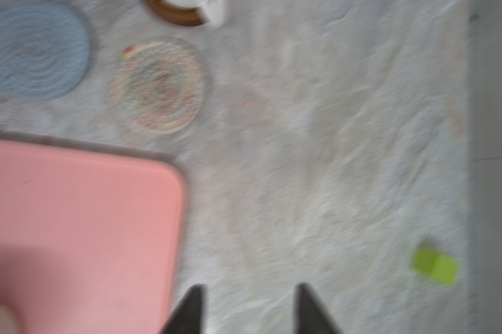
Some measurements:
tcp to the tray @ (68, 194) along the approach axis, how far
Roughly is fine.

approx. 14 centimeters

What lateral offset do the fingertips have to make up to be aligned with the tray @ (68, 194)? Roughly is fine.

18 centimeters to the left

